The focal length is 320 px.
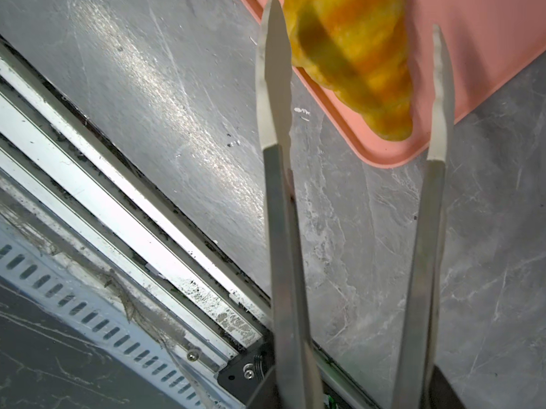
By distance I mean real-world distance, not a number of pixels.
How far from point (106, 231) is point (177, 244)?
5.4 cm

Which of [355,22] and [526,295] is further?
[526,295]

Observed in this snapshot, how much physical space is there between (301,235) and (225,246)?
0.066 meters

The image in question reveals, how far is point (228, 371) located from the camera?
334 mm

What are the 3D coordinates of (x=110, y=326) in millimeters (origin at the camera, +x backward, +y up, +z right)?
(-322, -100, -135)

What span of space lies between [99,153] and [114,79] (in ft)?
0.173

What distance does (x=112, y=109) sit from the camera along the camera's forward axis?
260 mm

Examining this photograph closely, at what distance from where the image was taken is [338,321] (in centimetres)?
30.9

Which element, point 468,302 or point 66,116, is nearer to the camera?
point 66,116

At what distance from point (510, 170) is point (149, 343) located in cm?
35.8

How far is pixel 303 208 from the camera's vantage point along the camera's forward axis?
27.2 centimetres

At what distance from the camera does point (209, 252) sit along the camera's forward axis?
299 millimetres

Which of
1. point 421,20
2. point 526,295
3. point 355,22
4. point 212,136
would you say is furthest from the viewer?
point 526,295

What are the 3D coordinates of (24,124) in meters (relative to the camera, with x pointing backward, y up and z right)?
(-0.268, 0.052, -0.165)

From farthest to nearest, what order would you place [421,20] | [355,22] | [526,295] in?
[526,295], [421,20], [355,22]

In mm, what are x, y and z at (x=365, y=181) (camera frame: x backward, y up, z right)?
(-258, 18, 80)

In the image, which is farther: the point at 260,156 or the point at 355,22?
the point at 260,156

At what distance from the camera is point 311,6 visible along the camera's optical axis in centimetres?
18.0

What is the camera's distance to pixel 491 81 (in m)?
0.214

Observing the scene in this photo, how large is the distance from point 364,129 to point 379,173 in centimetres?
3.8

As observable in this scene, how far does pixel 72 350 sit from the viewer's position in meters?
0.333

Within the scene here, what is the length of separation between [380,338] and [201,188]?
0.222 m

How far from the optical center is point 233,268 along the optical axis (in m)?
0.306
